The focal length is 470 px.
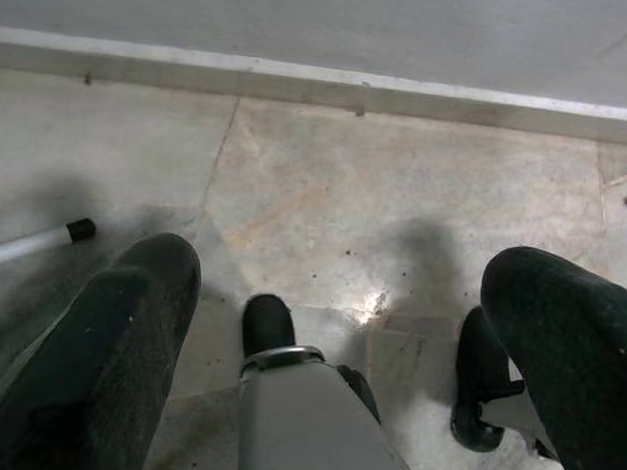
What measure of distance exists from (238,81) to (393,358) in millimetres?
443

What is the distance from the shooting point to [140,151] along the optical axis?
0.658 meters

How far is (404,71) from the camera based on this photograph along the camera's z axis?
1.914 feet

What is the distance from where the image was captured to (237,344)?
64.1 cm

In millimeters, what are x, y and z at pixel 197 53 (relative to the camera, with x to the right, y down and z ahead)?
(-147, -231, 581)

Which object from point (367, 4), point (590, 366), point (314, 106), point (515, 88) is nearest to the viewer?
point (590, 366)

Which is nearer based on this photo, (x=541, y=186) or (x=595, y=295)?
(x=595, y=295)

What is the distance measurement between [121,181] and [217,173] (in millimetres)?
136

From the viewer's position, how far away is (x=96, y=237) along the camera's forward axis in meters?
0.649

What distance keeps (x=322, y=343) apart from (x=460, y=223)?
0.893 ft

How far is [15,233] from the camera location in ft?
2.094

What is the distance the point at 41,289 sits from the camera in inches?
25.10

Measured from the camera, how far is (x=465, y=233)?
695 millimetres

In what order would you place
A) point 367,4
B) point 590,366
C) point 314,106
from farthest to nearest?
point 314,106, point 367,4, point 590,366

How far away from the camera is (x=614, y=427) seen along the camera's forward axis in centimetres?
6.6

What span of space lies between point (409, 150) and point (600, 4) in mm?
310

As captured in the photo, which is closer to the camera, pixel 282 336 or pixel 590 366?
pixel 590 366

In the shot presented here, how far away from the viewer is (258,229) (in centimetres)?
66.4

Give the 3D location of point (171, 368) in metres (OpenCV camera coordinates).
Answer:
(-0.026, 0.025, 0.086)

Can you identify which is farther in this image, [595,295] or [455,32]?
[455,32]

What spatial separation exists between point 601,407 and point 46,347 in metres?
0.078

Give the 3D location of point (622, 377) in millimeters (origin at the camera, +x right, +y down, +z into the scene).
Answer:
(42, 20, 63)

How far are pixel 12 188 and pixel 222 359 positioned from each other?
0.383m
